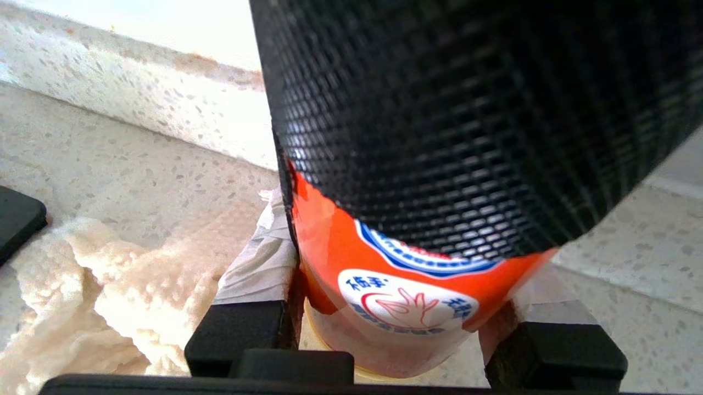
Q1. How far away from the viewer does the beige cloth @ (110, 285) sit (mm)? Digits only.
A1. 102

Q2. Please report the distance between the lens and the spot at pixel (110, 159). Measure in mm. Digits only.
A2. 168

Q3. please estimate depth for the spot at pixel (167, 142)
Measure in mm. Digits only.
A3. 176

